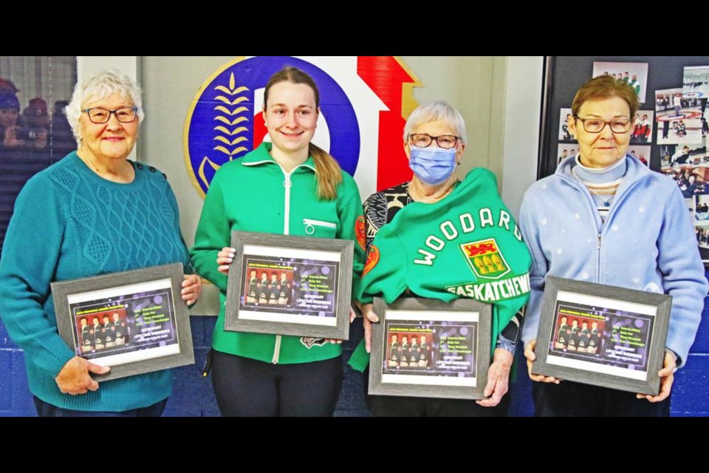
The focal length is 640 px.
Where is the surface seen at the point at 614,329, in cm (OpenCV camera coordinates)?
(102, 37, 251)

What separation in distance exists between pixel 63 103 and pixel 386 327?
1736mm

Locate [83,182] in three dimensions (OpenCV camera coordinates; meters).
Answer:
(-1.01, -0.20, 2.38)

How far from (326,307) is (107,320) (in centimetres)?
84

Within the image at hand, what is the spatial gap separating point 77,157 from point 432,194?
4.55 ft

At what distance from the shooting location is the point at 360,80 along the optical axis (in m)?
2.93

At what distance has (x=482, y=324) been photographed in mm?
2551

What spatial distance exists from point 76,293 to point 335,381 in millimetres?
1088

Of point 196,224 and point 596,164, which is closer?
point 596,164

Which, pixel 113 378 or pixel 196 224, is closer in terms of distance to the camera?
pixel 113 378

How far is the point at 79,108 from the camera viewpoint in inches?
94.7

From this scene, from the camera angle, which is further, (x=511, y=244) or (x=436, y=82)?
(x=436, y=82)

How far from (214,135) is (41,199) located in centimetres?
85

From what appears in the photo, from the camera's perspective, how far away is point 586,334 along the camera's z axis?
8.29 feet

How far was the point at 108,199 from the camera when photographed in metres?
2.40

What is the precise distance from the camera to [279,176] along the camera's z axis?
2.58 m

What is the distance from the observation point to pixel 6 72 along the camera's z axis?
282 centimetres

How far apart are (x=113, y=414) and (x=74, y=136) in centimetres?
114

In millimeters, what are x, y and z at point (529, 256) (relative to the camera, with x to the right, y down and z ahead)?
(703, 81, 2555)

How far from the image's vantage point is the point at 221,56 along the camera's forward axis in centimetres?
291

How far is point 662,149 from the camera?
2.90m
